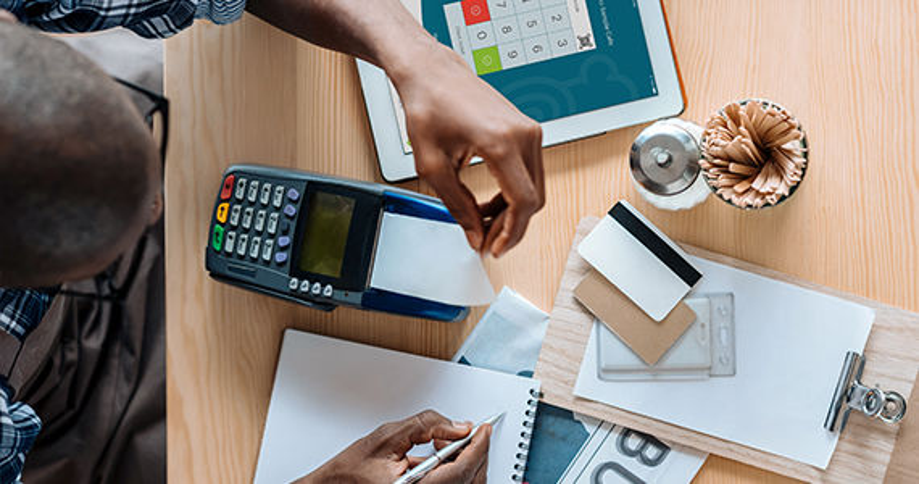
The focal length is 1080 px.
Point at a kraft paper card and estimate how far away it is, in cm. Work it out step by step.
Pixel: (632, 318)
Endpoints: (576, 287), (674, 341)
Apparent span = sqrt((674 - 576)^2 + (341 - 287)^2) = 112 px
Physical span: about 8.3 cm
Depth = focal length * physical span / apparent span = 1080 * 8.3 / 112 = 80.0 cm
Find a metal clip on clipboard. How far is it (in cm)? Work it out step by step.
Pixel: (861, 397)
Endpoints: (835, 389), (905, 413)
Apparent span = sqrt((905 - 835)^2 + (413 - 389)^2) = 74 px
Physical span: about 5.3 cm
Depth = focal length * physical span / apparent span = 1080 * 5.3 / 74 = 77.4 cm
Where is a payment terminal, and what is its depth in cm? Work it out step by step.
Pixel: (311, 239)
Endpoints: (215, 216), (466, 310)
Apparent span = sqrt((466 - 215)^2 + (310 - 216)^2) = 268 px
Physical span: about 19.9 cm
Depth = focal length * physical span / apparent span = 1080 * 19.9 / 268 = 80.2 cm
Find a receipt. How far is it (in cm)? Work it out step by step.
Pixel: (429, 262)
Endpoints: (378, 239), (494, 291)
Apparent span = sqrt((494 - 378)^2 + (291 - 239)^2) = 127 px
Physical span: about 9.2 cm
Depth = focal length * physical span / apparent span = 1080 * 9.2 / 127 = 78.2 cm
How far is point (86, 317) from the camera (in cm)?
105.5
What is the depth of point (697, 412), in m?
0.801
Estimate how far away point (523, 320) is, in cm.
82.5
